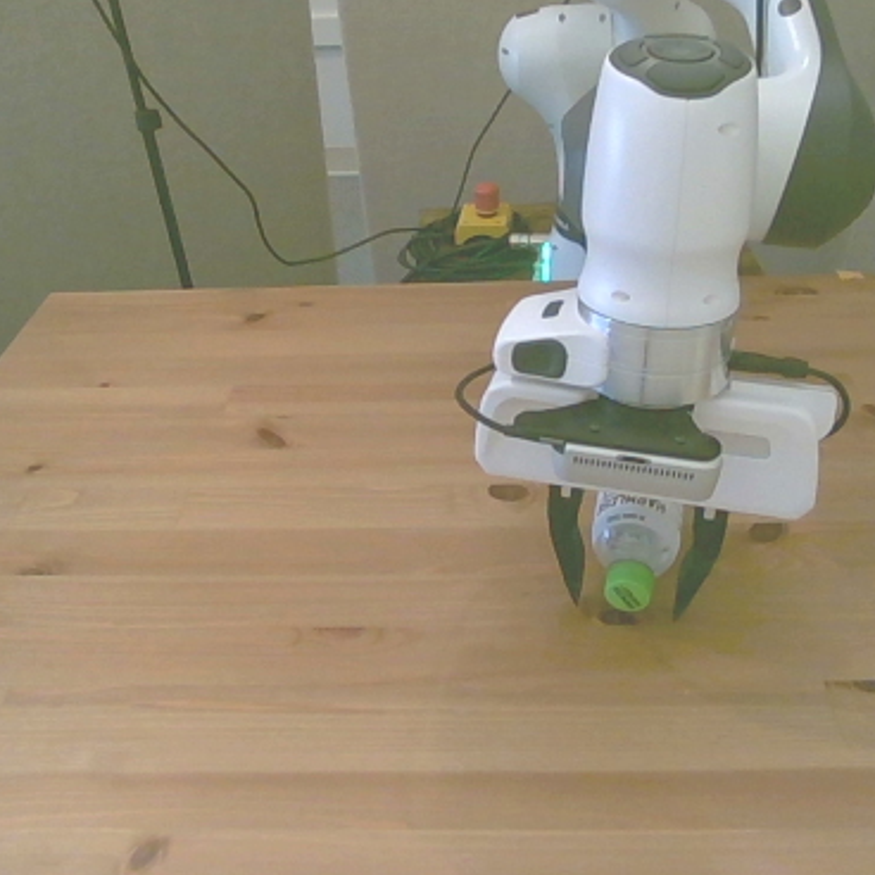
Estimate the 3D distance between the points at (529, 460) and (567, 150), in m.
0.183
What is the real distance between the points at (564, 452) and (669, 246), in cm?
15.5
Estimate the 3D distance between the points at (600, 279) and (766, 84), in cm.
16.3
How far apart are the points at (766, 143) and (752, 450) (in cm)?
17.0
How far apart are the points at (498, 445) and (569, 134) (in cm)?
18.7
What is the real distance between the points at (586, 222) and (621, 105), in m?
0.066
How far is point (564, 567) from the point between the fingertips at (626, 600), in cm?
5.0
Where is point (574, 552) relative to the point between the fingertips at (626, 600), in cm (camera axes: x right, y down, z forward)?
-3.7, -3.6, -2.0
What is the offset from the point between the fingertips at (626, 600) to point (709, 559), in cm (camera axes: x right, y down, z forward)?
4.3, -3.7, -4.5
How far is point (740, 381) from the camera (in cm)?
51.8
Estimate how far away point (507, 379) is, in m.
0.533
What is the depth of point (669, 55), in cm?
45.1
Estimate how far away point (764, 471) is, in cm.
52.3
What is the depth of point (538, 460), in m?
0.561
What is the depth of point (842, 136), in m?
0.511
